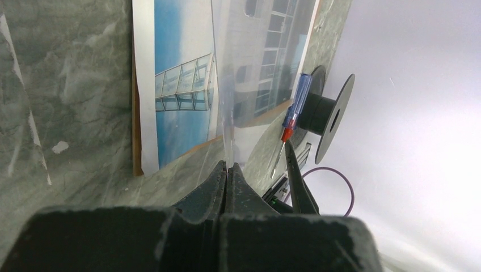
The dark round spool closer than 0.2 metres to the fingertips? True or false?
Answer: false
